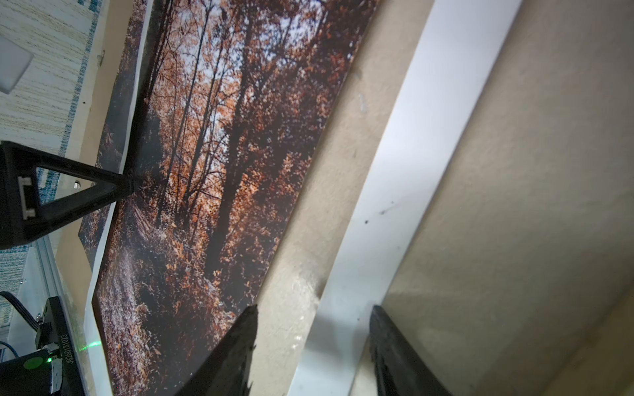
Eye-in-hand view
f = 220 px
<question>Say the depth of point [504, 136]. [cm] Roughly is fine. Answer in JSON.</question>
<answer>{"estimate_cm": 8}</answer>
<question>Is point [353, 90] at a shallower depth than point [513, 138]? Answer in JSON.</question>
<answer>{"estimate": false}</answer>
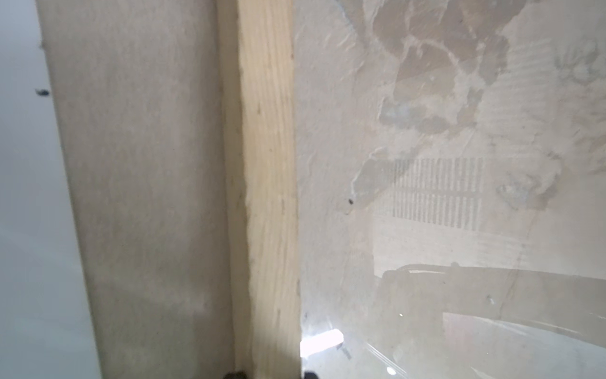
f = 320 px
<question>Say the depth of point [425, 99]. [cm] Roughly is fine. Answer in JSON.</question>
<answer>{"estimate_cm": 13}</answer>
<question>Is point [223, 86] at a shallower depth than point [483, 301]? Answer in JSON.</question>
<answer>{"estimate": true}</answer>
